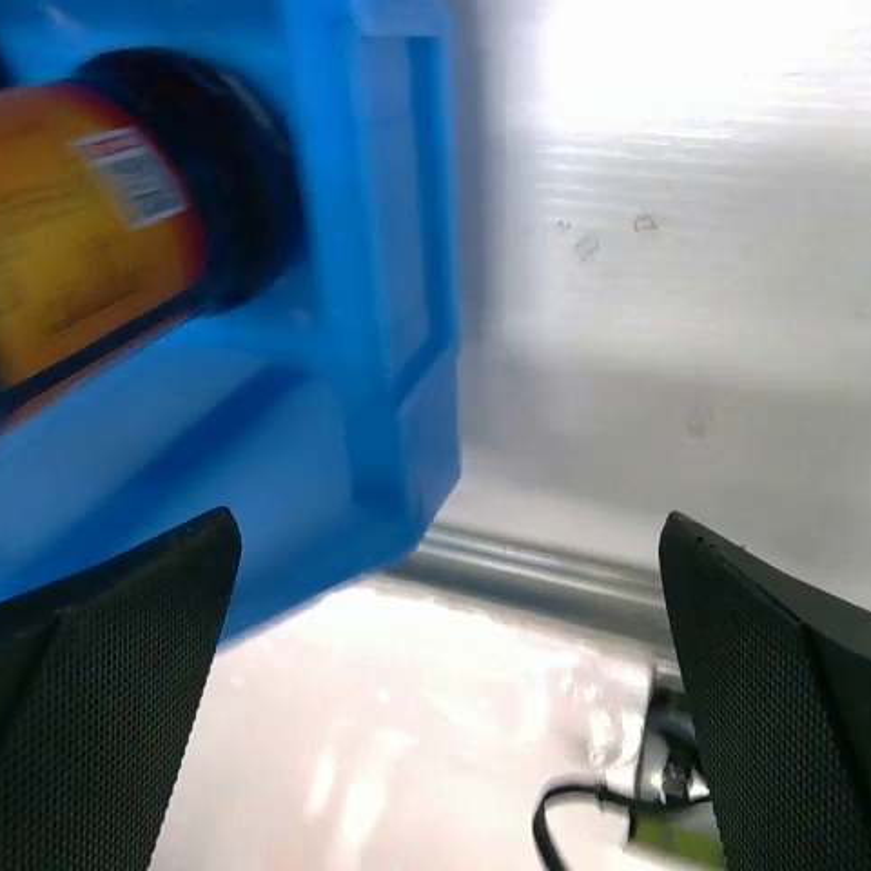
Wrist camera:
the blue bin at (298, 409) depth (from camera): 8.0 inches.
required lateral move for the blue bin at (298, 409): Left.
